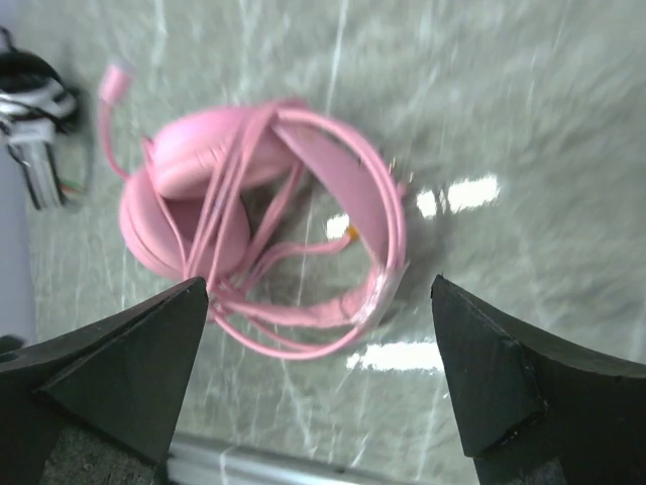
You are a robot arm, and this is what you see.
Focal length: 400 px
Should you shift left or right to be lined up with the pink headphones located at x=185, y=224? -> left
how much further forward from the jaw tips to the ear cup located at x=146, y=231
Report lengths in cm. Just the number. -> 10.1
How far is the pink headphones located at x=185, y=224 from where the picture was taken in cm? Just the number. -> 28.6
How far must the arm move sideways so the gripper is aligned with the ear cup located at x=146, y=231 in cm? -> left by 12.5
